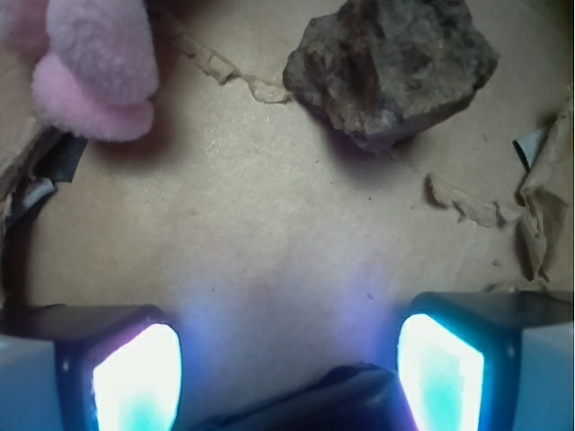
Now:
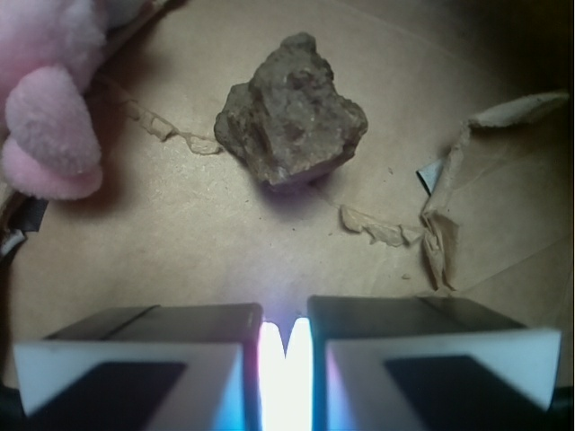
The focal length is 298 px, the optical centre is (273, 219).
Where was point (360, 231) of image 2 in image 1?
[449, 205]
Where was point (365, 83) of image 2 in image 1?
hidden
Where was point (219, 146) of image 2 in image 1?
[287, 94]
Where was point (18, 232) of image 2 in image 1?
[46, 181]
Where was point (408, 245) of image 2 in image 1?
[502, 226]
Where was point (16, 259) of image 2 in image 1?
[43, 214]
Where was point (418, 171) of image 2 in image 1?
[516, 140]
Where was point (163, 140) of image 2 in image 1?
[221, 83]
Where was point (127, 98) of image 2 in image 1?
[181, 30]
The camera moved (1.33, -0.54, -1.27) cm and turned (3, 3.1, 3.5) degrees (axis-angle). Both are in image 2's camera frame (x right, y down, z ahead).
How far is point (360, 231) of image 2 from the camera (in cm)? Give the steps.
Same point in image 1: (449, 205)
Lens distortion: small
Without the rotation = (449, 205) rotated by (-3, -3.1, -3.5) degrees = (427, 211)
Disparity in x = 427 - 360 = 67 px
Pixels from centre = 427 - 273 = 154 px
Depth = (focal length * move right - pixels from centre * move ahead) / disparity = (298 * 1.33 - 154 * (-1.27)) / 67 = (396.34 - (-195.58)) / 67 = 591.92 / 67 = 8.8 cm
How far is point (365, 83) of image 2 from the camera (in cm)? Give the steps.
Same point in image 1: hidden, so can't triangulate
Depth ~ 9.1 cm
